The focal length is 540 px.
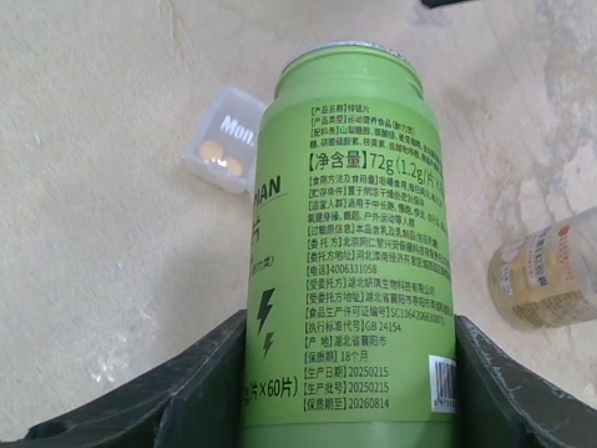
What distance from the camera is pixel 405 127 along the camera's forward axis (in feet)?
0.416

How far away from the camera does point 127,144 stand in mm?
233

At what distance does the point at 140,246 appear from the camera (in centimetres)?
22.1

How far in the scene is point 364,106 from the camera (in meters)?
0.125

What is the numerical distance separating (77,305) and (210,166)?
0.070 meters

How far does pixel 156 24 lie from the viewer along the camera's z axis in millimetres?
256

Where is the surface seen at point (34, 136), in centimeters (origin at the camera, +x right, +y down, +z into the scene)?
(-9.8, -3.3, 22.1)

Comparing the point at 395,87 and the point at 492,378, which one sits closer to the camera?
the point at 492,378

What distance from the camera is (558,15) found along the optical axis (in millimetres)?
375

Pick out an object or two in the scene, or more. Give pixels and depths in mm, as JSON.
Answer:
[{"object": "uncapped green bottle", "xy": [352, 246], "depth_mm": 112}]

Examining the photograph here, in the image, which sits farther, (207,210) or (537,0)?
(537,0)

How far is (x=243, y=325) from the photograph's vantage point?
13.2 centimetres

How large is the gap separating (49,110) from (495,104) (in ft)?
0.781

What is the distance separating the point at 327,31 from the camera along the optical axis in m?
0.290

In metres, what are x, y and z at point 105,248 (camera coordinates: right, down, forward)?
(-0.072, 0.010, 0.216)

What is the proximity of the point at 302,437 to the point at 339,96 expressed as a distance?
0.246 feet

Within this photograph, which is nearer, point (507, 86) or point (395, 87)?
point (395, 87)

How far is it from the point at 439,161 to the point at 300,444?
7.6cm
